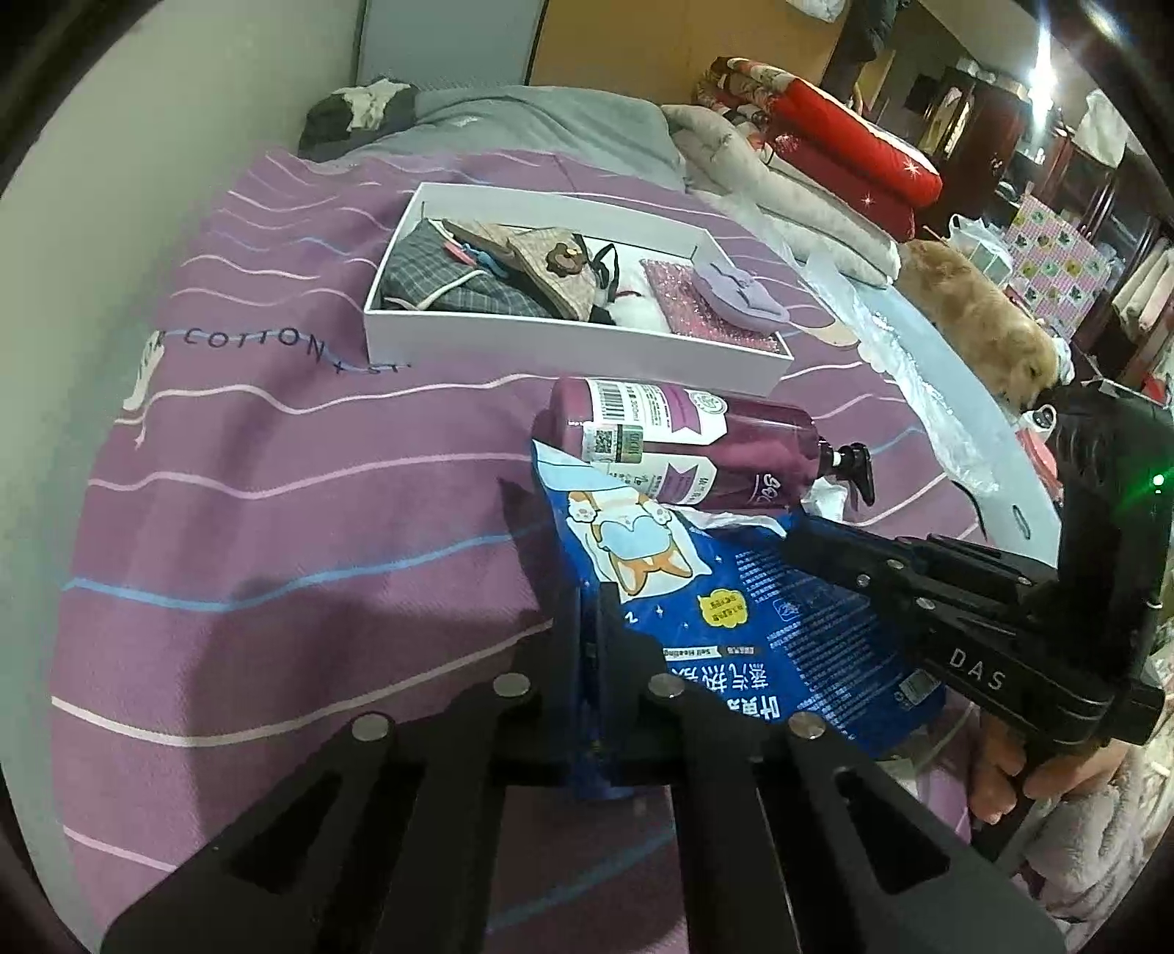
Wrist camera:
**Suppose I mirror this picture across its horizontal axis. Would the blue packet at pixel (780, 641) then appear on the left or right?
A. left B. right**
B

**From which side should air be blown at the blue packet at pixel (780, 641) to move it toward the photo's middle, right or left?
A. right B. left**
A

